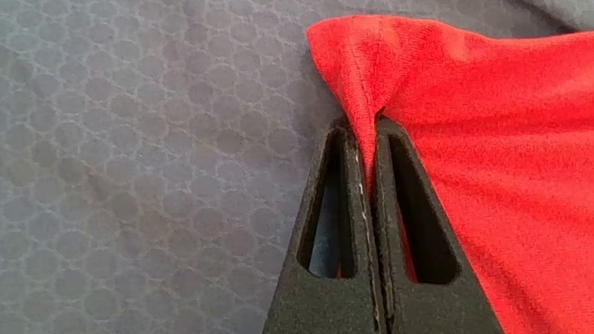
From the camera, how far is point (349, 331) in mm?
78

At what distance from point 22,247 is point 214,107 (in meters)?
0.057

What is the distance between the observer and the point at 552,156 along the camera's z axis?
119 mm

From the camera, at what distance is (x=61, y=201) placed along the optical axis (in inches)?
4.86

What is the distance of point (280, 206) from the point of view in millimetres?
123

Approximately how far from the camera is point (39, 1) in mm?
135

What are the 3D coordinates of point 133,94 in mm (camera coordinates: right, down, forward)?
(-43, -19, 129)

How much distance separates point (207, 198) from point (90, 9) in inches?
2.46

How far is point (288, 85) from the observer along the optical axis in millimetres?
130

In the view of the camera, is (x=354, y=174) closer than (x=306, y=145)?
Yes

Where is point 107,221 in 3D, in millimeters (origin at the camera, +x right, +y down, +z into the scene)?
(-46, 13, 122)

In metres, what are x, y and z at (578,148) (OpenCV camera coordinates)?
(0.071, -0.005, 0.119)

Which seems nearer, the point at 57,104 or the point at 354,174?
the point at 354,174

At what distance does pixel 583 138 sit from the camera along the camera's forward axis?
0.391 ft

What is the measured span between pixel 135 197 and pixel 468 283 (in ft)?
0.265

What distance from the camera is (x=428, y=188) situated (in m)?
0.100

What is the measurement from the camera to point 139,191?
0.124m

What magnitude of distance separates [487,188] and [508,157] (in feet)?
0.034

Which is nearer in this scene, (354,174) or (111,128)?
(354,174)

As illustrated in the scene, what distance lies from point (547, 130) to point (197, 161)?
0.089 m
